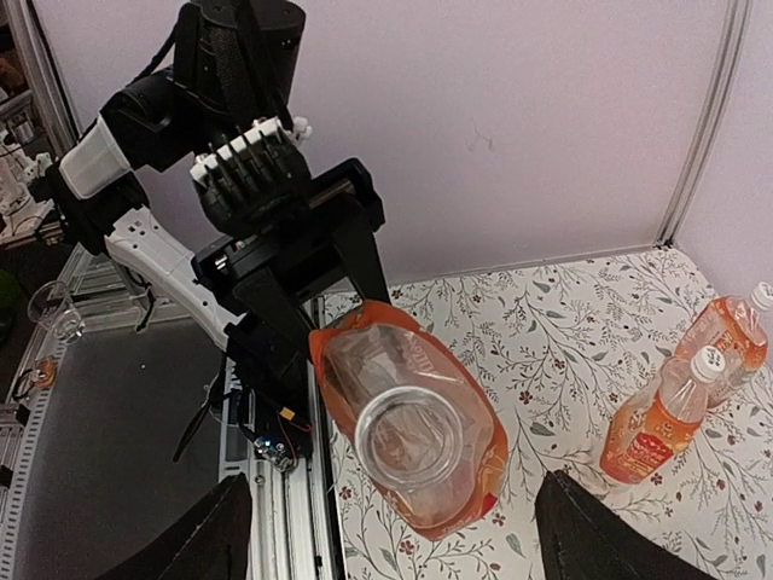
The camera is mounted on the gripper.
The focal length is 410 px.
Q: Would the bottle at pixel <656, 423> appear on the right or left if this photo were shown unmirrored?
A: right
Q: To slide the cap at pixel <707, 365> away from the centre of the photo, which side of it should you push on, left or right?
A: left
